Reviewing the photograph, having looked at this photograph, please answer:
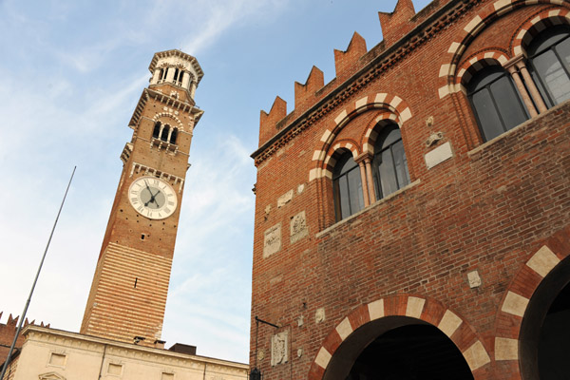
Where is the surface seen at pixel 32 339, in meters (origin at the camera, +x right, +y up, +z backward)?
(-11.73, -6.96, -20.05)

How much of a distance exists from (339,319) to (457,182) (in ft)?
10.1

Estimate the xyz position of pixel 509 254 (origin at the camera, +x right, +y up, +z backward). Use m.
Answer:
(3.05, -0.87, -5.84)

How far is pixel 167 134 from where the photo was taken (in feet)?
128

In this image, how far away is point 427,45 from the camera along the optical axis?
8586 mm

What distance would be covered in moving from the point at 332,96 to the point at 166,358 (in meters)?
19.2

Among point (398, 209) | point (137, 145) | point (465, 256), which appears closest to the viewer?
point (465, 256)

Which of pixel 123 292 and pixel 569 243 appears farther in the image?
pixel 123 292

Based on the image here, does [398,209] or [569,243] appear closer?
[569,243]

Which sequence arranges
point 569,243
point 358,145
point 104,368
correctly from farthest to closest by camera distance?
point 104,368 > point 358,145 > point 569,243

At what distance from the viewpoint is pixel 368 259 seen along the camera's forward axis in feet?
25.2

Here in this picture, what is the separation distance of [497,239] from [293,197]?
16.2 feet

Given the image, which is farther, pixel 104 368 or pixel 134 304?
pixel 134 304

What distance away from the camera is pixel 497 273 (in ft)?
19.2

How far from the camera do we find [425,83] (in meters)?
8.28

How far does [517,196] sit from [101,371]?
21391mm

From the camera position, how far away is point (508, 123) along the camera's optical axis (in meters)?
6.96

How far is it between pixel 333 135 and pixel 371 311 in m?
4.25

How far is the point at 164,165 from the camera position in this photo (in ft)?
120

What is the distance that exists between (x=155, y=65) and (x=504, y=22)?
42144 millimetres

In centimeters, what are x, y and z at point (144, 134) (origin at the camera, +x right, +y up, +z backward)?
(-1207, 479, -3712)

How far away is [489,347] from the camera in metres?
5.52

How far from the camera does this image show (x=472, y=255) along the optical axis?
625cm
